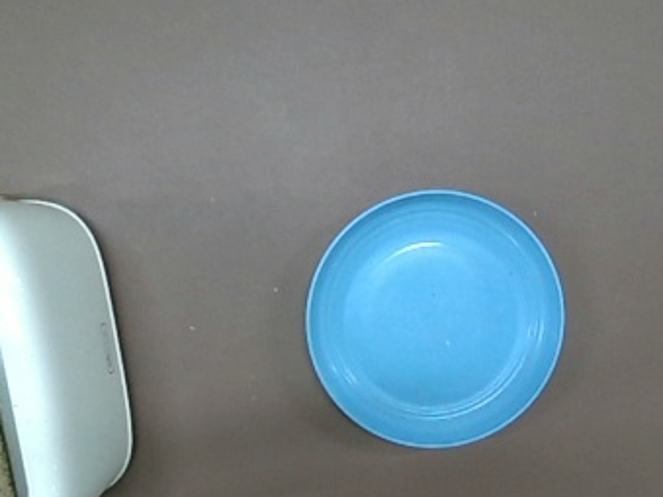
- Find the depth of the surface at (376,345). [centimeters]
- About 59.4 cm
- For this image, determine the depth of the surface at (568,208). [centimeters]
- About 60.2 cm
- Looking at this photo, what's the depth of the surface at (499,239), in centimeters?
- About 58.9 cm
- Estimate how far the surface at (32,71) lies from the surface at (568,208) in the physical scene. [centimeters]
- About 42.8 cm
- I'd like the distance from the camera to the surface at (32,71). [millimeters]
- About 596 mm
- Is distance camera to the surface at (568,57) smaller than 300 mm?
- No
